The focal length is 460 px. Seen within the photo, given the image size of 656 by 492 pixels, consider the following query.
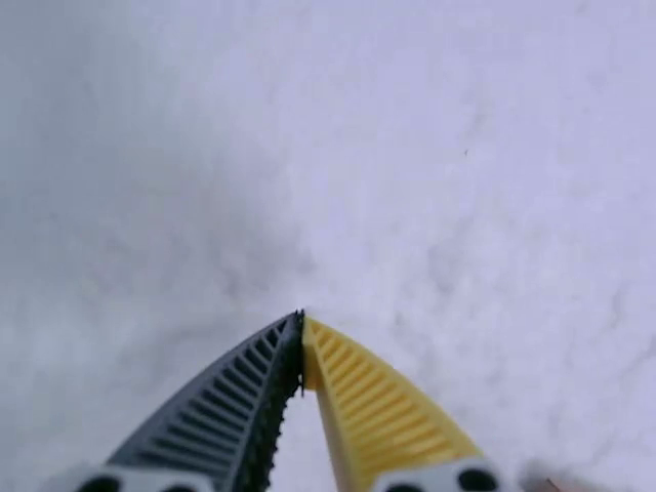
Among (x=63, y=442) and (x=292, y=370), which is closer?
(x=292, y=370)

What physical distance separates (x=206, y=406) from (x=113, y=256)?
70 mm

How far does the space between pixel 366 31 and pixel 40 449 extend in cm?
16.3

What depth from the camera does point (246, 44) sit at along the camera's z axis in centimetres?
13.9

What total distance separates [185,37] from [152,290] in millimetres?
77

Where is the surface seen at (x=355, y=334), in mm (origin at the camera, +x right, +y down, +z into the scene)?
(9, 28, 146)

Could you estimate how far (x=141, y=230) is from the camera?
0.141 m

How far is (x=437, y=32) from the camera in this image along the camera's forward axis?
0.466 ft

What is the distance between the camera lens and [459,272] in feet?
0.480

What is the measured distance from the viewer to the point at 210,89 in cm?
14.0

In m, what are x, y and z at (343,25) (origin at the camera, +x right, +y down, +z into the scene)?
(0.005, -0.067, 0.141)

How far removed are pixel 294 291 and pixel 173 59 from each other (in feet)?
0.257

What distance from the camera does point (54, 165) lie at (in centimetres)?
13.8

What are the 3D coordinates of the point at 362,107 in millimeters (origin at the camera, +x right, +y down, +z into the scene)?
(11, -43, 142)

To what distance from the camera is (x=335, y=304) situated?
14.5cm

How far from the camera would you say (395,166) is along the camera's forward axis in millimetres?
144

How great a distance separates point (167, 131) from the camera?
0.458 ft

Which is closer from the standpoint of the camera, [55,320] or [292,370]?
[292,370]

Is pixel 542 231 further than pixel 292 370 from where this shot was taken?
Yes

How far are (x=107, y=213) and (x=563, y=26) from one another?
0.496ft

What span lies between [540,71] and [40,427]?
0.622ft
